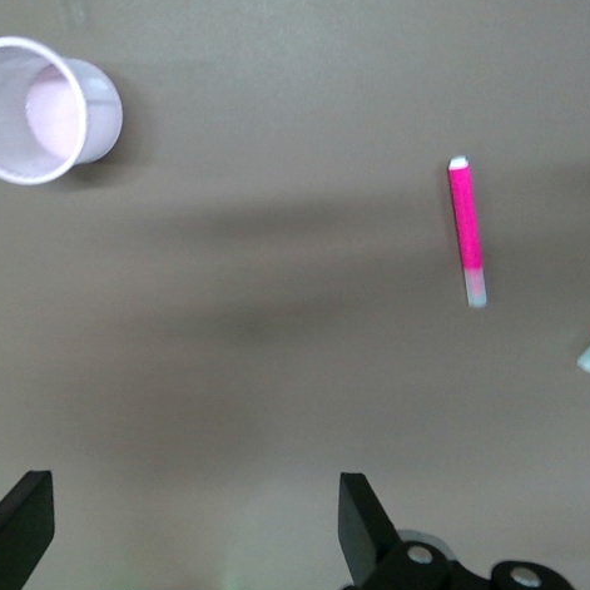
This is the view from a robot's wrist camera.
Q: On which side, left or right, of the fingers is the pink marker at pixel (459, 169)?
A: Right
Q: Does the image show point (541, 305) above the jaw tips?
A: Yes
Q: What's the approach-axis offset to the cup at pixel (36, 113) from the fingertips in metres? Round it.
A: 0.25 metres
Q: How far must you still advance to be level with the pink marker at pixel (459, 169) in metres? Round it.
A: 0.24 metres
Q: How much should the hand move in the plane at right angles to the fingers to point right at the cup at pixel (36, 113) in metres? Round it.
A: Left: 0.15 metres, up: 0.20 metres
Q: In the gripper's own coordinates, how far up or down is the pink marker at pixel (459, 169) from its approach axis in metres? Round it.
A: Up: 0.15 metres
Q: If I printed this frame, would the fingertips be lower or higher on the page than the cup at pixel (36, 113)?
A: Lower
